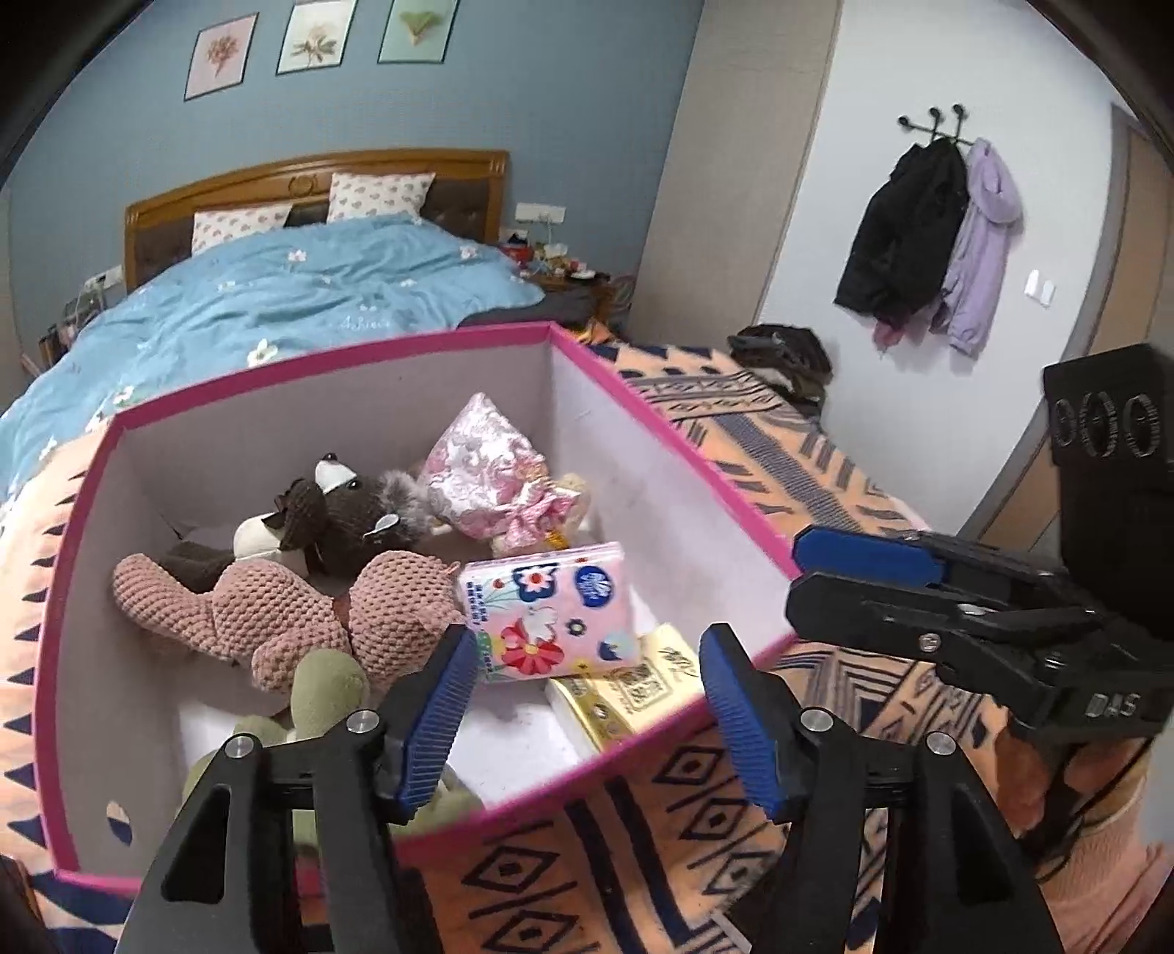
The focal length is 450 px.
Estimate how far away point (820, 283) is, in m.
1.380
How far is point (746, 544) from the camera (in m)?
0.187
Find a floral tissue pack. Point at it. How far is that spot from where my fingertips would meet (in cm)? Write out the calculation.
Where the fingertips would meet: at (588, 635), depth ≈ 13.1 cm
Floral tissue pack: at (544, 614), depth ≈ 18.9 cm
Ahead = object depth - fingertip depth = 18.9 - 13.1 = 5.8 cm
Right of the fingertips ≈ -1.9 cm
Down from the fingertips ≈ 0.6 cm
Distance = √(ahead² + right² + down²) = √(5.8² + (-1.9)² + 0.6²) = 6.1 cm
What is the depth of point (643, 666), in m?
0.206
